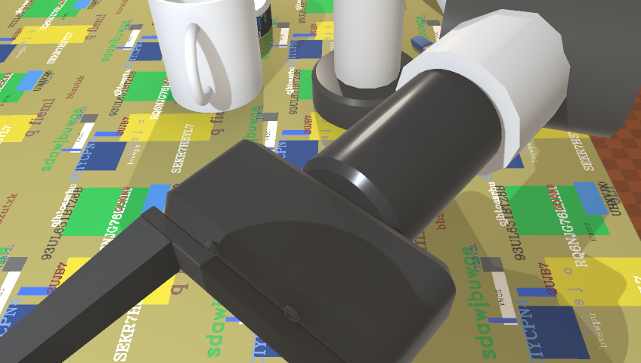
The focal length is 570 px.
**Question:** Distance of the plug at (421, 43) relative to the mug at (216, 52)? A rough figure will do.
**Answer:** 22 centimeters.

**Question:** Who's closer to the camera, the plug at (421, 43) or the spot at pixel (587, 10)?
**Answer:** The spot at pixel (587, 10).

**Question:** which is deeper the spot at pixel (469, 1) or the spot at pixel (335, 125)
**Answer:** The spot at pixel (335, 125).

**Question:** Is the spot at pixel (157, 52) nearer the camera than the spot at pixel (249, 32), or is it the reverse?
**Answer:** The spot at pixel (249, 32).

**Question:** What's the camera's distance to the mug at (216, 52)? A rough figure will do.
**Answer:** 49 centimeters.

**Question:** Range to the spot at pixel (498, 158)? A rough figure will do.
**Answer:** 23 centimeters.

